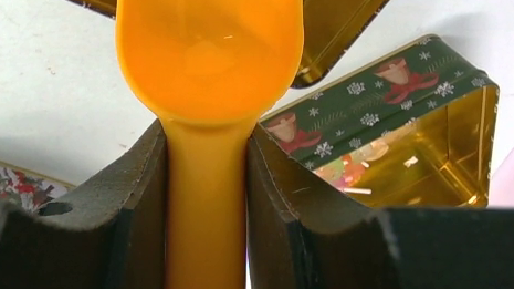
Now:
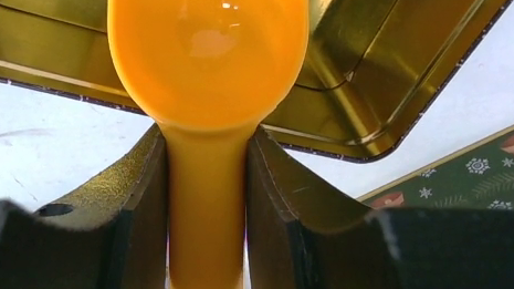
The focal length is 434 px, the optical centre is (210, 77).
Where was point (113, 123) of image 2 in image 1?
[30, 36]
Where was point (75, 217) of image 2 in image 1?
on the gripper
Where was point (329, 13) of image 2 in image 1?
out of view
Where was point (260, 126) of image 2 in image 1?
on the gripper
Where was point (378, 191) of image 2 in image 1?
[275, 112]
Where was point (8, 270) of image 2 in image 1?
on the gripper
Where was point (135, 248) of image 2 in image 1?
on the gripper
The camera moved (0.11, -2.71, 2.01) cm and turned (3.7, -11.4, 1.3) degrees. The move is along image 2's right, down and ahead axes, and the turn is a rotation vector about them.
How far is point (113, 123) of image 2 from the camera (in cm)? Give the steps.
Same point in image 1: (30, 36)
Lens distortion: small
With the camera's turn undone = (30, 36) rotated by (-3.7, 11.4, -1.3) degrees = (125, 69)
Parallax in y = 69 - 123 = -54 px
Pixels from centre = 69 - 77 = -8 px
Depth = (focal length * move down - pixels from centre * move ahead) / parallax = (434 * (-2.71) - (-8) * 2.01) / (-54) = (-1176.14 - (-16.08)) / (-54) = -1160.06 / (-54) = 21.5 cm
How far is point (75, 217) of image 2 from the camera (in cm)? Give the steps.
Same point in image 1: it moves with the camera, so can't triangulate
Depth ~ 6.8 cm
